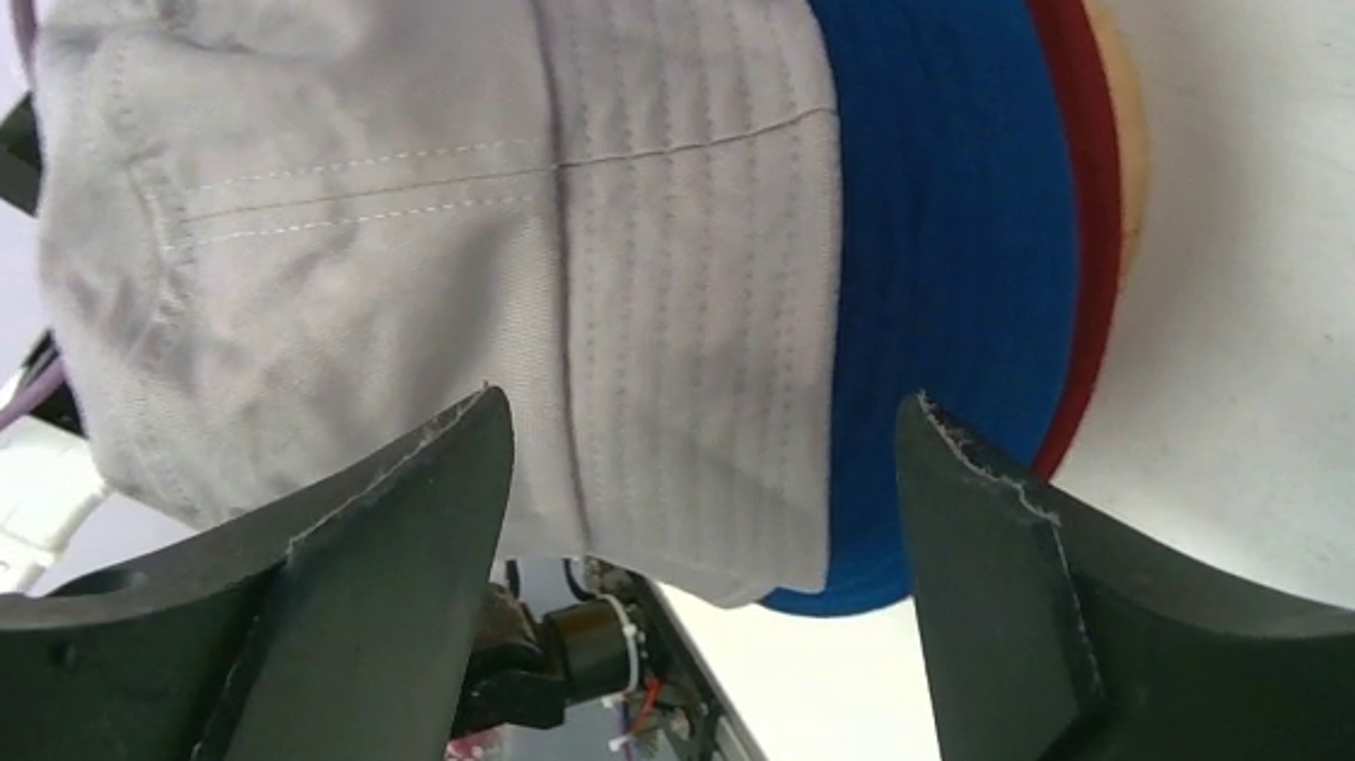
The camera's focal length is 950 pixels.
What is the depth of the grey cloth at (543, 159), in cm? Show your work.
Physical span ≈ 14.2 cm
Edges: (47, 159), (836, 159)
Apparent span = 836 - 47 = 789 px
Distance from the camera = focal length · physical span / apparent span = 950 · 14.2 / 789 = 17.1 cm
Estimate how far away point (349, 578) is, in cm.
8.8
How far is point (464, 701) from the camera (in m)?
0.551
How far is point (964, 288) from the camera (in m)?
0.187
